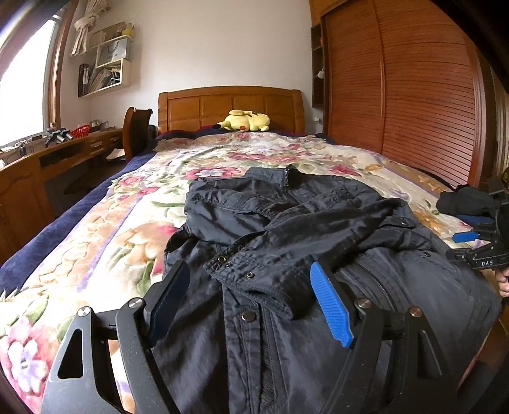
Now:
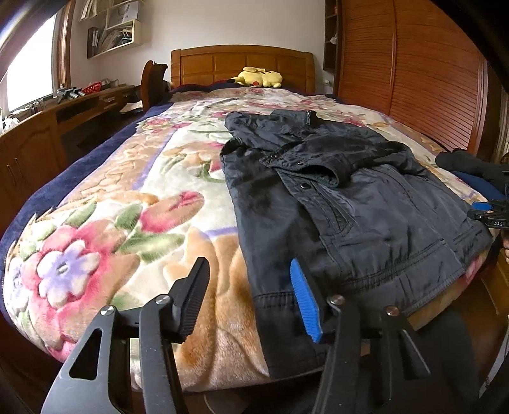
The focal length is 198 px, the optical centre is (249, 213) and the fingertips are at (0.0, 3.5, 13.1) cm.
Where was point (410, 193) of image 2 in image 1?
[398, 297]
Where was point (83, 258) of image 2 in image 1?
[36, 362]
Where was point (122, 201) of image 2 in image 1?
[66, 306]
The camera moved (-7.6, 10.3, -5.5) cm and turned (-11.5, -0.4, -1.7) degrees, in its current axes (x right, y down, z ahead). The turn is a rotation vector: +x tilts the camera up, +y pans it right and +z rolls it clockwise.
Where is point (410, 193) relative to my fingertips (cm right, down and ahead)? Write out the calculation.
Same point in image 1: (398, 297)
Lens distortion: too large to triangulate
Depth: about 21.3 cm
Right of the camera: about 23.3 cm
Down from the camera: about -2.9 cm
Offset = (right, down, depth) - fingertips = (23.3, -2.9, 21.3) - (0.0, 3.5, 13.1) = (23.3, -6.4, 8.2) cm
Between the fingers? no
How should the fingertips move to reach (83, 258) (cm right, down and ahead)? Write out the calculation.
Same point in image 1: (36, 362)
Lens distortion: too large to triangulate
Depth: about 14.5 cm
Right of the camera: about -17.0 cm
Down from the camera: about 4.5 cm
Offset = (right, down, depth) - fingertips = (-17.0, 4.5, 14.5) - (0.0, 3.5, 13.1) = (-17.0, 1.0, 1.4) cm
Between the fingers? no
